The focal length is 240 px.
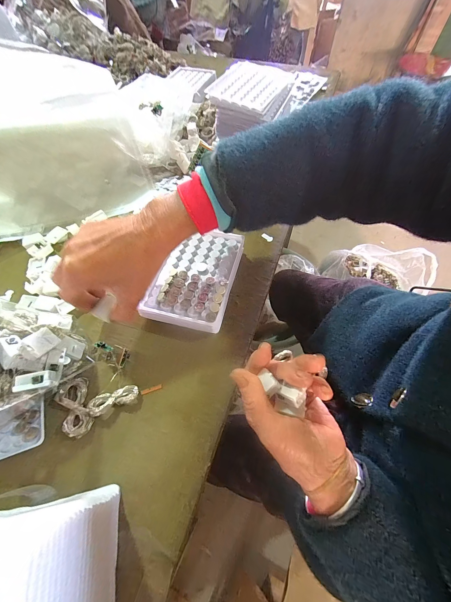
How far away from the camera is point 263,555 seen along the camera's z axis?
70.5 centimetres

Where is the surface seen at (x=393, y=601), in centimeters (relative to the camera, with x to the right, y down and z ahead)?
(12.5, 22.2, 17.2)

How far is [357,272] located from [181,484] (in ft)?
3.165

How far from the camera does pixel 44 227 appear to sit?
0.378 metres

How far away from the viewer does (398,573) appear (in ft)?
0.568

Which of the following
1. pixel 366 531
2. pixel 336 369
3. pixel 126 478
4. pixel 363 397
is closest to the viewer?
pixel 366 531

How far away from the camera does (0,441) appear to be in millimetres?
237

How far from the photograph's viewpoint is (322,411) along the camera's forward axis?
0.226 metres

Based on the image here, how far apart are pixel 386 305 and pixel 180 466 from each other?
396 mm

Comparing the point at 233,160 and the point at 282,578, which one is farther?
the point at 282,578

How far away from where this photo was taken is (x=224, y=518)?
0.755 meters

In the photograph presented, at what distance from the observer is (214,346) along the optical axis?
268 millimetres

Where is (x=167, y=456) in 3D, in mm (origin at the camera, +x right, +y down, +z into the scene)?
(-52, 143, 223)

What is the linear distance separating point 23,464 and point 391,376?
0.413 m

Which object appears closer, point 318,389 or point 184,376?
point 318,389

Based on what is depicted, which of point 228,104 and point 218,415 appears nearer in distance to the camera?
point 218,415

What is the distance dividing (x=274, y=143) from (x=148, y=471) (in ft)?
0.981

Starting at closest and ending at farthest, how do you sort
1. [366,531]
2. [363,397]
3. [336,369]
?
[366,531]
[363,397]
[336,369]

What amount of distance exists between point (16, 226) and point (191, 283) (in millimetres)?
297

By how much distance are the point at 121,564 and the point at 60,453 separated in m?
0.104

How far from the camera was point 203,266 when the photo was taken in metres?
0.294

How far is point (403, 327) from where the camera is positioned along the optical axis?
0.361m

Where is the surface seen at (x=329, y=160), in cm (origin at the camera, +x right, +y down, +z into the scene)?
(8.5, -11.3, 19.3)
